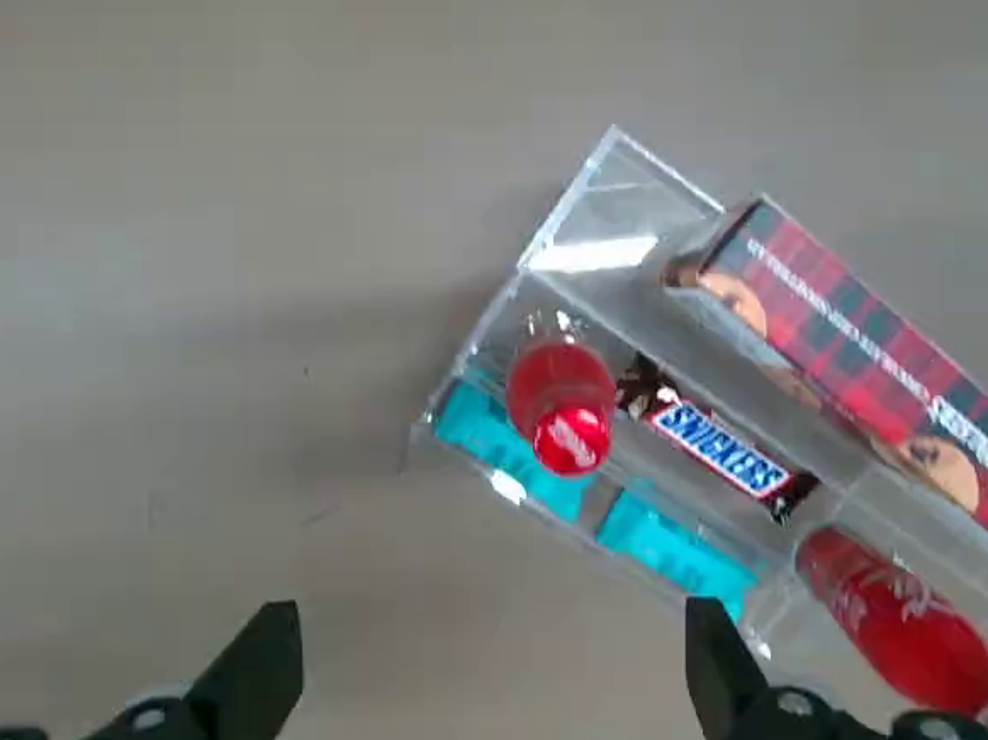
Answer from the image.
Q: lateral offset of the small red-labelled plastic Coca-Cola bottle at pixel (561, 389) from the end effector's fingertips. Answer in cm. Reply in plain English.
For the small red-labelled plastic Coca-Cola bottle at pixel (561, 389): 1.8 centimetres right.
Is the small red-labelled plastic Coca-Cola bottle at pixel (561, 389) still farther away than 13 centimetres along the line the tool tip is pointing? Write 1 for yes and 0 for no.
0
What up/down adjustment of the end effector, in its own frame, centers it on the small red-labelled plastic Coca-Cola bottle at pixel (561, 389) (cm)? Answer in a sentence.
Shift 3.8 centimetres up to line up.
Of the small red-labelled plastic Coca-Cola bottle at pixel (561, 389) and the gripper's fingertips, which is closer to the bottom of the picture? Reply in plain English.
The gripper's fingertips are closer to the bottom edge than the small red-labelled plastic Coca-Cola bottle at pixel (561, 389).
